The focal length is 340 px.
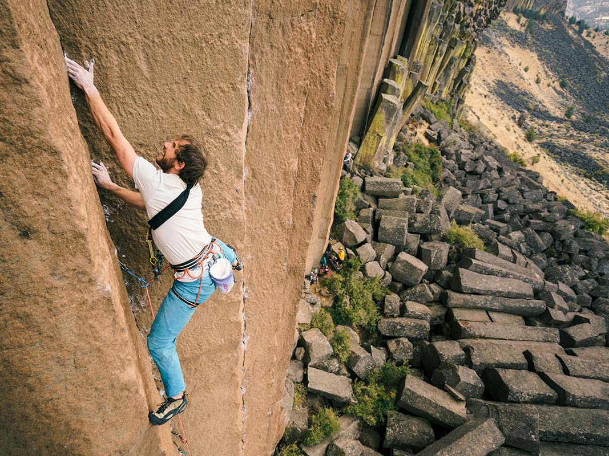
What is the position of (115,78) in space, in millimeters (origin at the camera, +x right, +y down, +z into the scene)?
(-1015, -797, 1774)

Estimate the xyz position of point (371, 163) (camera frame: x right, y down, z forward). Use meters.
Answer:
(1.97, -1.92, 10.17)

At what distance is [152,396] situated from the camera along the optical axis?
2360 mm

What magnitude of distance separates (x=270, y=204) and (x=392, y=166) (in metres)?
8.99

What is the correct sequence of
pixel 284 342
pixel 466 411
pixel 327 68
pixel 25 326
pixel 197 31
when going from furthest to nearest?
pixel 466 411 > pixel 284 342 > pixel 327 68 > pixel 197 31 > pixel 25 326

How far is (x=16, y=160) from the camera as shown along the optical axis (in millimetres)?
1323

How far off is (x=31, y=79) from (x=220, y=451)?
12.1 ft

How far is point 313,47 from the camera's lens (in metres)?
2.66

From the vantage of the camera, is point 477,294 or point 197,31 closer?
point 197,31

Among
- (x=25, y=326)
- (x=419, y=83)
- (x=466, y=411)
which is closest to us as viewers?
(x=25, y=326)

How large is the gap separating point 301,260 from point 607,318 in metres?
10.2

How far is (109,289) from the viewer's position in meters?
1.76

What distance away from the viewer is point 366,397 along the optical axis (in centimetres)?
590

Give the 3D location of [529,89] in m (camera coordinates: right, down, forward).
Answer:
(25.38, -15.72, 39.56)

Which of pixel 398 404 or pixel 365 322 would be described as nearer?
pixel 398 404

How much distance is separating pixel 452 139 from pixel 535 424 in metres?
11.7

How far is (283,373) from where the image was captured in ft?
14.3

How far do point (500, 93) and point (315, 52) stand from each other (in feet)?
128

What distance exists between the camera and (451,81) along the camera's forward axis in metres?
17.6

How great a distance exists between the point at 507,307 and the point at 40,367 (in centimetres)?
820

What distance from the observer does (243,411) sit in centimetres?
365

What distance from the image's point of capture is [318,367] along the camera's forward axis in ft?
19.6

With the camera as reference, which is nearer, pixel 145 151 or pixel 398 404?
pixel 145 151
